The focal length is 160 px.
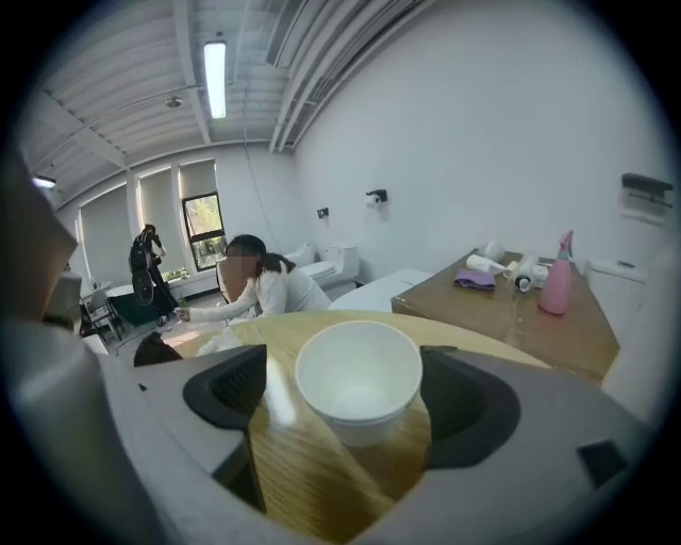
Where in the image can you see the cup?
[359,373]

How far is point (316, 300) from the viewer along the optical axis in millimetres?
826

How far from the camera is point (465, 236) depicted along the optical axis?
2.557ft

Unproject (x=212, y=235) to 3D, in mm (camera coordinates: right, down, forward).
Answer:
(-2200, -621, 2239)

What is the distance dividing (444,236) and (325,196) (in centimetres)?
152.0

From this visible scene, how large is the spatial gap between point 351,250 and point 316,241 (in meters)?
1.216

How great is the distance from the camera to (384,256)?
1.376 metres

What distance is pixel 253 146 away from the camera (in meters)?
2.084

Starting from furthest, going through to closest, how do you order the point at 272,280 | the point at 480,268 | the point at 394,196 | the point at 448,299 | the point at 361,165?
the point at 361,165 → the point at 394,196 → the point at 272,280 → the point at 480,268 → the point at 448,299

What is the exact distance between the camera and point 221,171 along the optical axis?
6.445 feet

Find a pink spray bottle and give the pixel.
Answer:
(555,285)

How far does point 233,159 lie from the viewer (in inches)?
78.58

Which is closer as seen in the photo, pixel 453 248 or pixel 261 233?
pixel 453 248

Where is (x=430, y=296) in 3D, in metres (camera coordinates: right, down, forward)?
(0.237, 0.065, 0.409)

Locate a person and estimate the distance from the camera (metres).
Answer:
(266, 287), 0.688 metres

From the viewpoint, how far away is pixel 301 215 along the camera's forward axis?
2.711 meters

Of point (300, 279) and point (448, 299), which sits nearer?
point (448, 299)

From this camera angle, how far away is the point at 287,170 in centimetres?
244.2

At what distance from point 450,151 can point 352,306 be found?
98.6cm

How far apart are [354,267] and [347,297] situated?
0.735 metres
